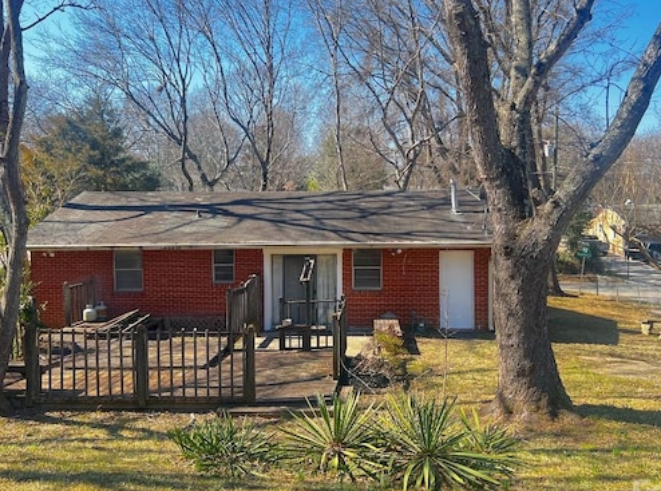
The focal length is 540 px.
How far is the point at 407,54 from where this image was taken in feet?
78.6

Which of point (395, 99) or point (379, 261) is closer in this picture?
point (379, 261)

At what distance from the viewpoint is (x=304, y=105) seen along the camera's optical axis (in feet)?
109

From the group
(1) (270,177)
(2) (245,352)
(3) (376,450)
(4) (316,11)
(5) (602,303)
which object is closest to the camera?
(3) (376,450)

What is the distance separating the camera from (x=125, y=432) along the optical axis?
6688 mm

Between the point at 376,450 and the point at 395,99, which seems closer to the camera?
the point at 376,450

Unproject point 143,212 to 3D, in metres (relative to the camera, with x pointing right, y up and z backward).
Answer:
(-5.80, 1.05, -16.80)

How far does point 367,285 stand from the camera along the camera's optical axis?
14.5 meters

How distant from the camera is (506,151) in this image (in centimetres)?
673

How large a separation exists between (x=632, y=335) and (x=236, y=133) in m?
28.4

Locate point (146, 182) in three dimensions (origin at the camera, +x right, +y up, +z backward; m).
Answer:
(-10.42, 3.58, -30.61)

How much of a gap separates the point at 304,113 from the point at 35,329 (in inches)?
1121

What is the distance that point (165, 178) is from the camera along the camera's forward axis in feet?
141

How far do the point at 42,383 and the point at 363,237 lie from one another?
8.22 m

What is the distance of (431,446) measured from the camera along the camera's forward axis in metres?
4.96

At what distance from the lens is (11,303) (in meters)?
7.66

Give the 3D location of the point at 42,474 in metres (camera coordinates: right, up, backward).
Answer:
(-2.79, -2.22, -5.29)

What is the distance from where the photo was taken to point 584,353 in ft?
39.8

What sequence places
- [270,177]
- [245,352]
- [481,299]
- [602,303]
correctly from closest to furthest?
[245,352] → [481,299] → [602,303] → [270,177]

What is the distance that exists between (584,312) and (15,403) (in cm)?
1758

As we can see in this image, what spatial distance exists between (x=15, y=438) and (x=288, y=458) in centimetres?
355

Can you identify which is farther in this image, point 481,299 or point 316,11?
point 316,11

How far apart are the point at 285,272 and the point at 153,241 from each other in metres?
3.61
